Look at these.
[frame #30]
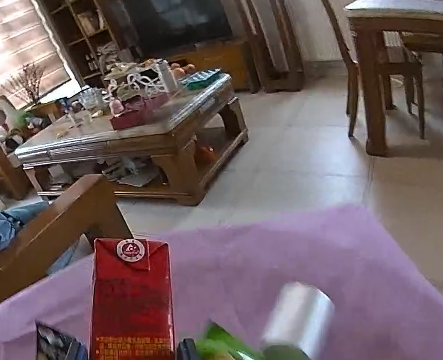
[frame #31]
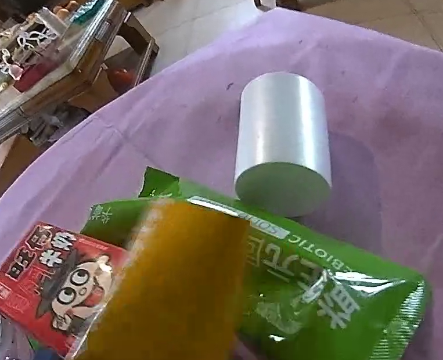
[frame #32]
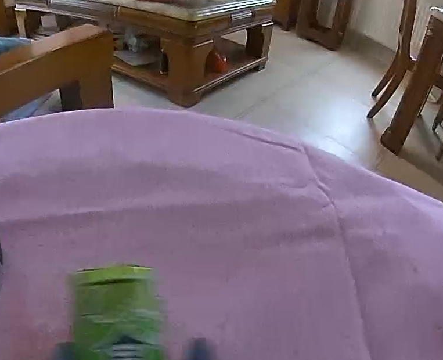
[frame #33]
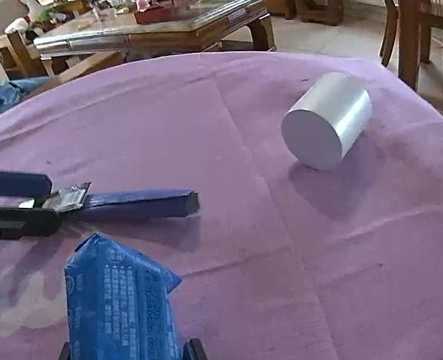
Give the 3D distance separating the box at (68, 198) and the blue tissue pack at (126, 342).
0.12 metres
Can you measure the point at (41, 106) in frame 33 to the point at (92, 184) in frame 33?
0.18 metres
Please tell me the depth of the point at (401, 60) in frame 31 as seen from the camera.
0.18 metres
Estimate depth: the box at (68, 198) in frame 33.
0.19 metres
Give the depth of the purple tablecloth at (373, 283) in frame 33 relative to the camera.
0.14 metres
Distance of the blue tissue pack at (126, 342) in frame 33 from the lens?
0.09 metres
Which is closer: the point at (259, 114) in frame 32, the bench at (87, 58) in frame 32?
the bench at (87, 58) in frame 32
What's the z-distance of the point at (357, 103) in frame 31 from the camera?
0.18 metres
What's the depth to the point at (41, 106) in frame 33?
0.34 metres
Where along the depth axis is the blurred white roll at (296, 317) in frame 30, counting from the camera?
0.25 metres
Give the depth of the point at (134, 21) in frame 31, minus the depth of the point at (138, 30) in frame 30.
-1.54 metres
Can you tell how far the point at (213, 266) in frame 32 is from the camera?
0.16 metres
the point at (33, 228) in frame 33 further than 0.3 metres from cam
no
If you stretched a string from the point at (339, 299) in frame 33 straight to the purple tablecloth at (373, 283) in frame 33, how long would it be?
0.02 metres
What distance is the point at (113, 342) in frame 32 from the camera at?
0.09 metres
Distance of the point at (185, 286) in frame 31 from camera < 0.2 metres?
yes
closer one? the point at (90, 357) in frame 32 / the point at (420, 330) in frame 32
the point at (90, 357) in frame 32
